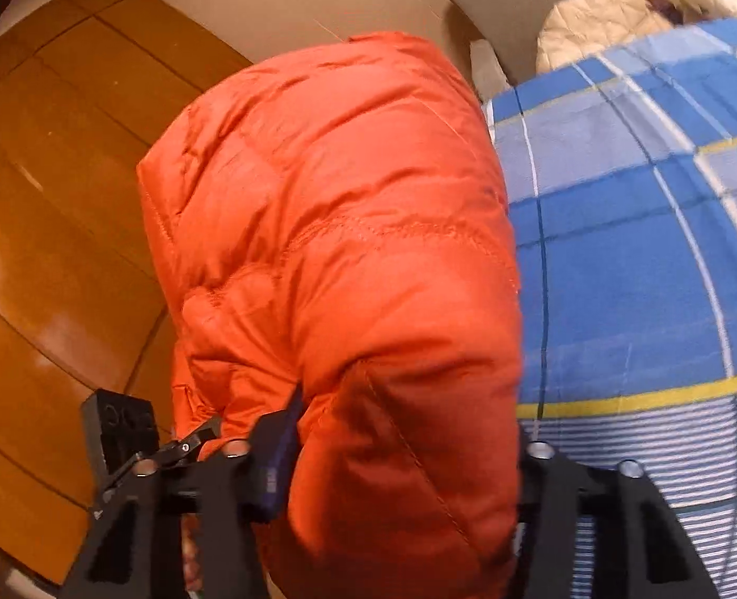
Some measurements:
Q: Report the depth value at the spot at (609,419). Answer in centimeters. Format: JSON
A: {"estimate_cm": 10.7}
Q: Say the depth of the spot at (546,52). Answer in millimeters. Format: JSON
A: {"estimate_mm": 488}
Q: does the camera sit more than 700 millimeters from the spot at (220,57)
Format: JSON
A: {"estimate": true}
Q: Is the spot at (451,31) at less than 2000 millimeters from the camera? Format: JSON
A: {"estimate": true}
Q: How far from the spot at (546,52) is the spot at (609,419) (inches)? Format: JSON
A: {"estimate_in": 30.3}
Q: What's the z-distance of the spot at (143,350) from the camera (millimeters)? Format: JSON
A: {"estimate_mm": 836}
